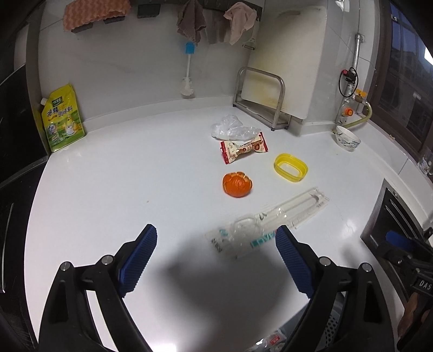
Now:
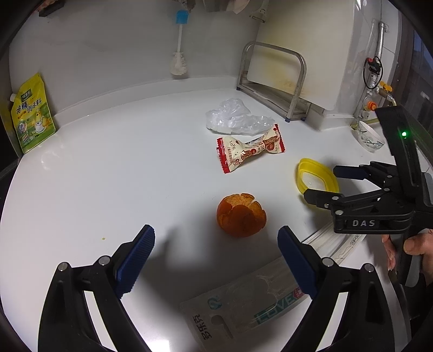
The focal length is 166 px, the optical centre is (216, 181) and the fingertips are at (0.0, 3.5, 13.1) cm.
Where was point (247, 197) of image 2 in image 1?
[240, 174]
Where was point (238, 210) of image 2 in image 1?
[235, 178]
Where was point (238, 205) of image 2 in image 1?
[235, 176]
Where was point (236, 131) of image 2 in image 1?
[232, 138]
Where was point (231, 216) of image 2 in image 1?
[231, 182]
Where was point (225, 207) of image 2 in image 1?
[227, 177]
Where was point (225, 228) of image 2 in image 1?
[227, 191]
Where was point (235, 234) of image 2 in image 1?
[234, 194]
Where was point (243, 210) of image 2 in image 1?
[238, 179]
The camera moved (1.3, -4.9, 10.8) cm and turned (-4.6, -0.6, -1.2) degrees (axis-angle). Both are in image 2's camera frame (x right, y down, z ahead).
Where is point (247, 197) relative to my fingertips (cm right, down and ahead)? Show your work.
In image 1: (240, 174)
Lens distortion: small
With the camera's turn undone = (240, 174) rotated by (4.6, 0.6, 1.2) degrees = (242, 161)
Shift in y = 161 - 197 = -36 px
Pixels from centre = 161 - 181 = -20 px
Depth = (focal length * move down - pixels from centre * move ahead) / shift = (166 * (-4.9) - (-20) * 10.8) / (-36) = (-813.4 - (-216)) / (-36) = -597.4 / (-36) = 16.6 cm
Right of the camera = (x - centre x) * depth / focal length = (247 - 216) * 16.6 / 166 = 3.1 cm
Down from the camera = (y - centre y) * depth / focal length = (197 - 181) * 16.6 / 166 = 1.6 cm
Offset = (right, down, depth) - fingertips = (3.1, 1.6, 16.6) - (0.0, 3.5, 13.1) = (3.1, -1.9, 3.5) cm
If I closed now, would that point be between the fingertips? no
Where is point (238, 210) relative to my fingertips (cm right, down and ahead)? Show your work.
In image 1: (235, 178)
Lens distortion: small
With the camera's turn undone = (235, 178) rotated by (4.6, 0.6, 1.2) degrees = (237, 165)
Shift in y = 165 - 210 = -45 px
Pixels from centre = 165 - 181 = -16 px
Depth = (focal length * move down - pixels from centre * move ahead) / shift = (166 * (-4.9) - (-16) * 10.8) / (-45) = (-813.4 - (-172.8)) / (-45) = -640.6 / (-45) = 14.2 cm
Right of the camera = (x - centre x) * depth / focal length = (238 - 216) * 14.2 / 166 = 1.9 cm
Down from the camera = (y - centre y) * depth / focal length = (210 - 181) * 14.2 / 166 = 2.5 cm
Offset = (right, down, depth) - fingertips = (1.9, 2.5, 14.2) - (0.0, 3.5, 13.1) = (1.9, -1.0, 1.1) cm
If I closed now, would that point be between the fingertips? maybe
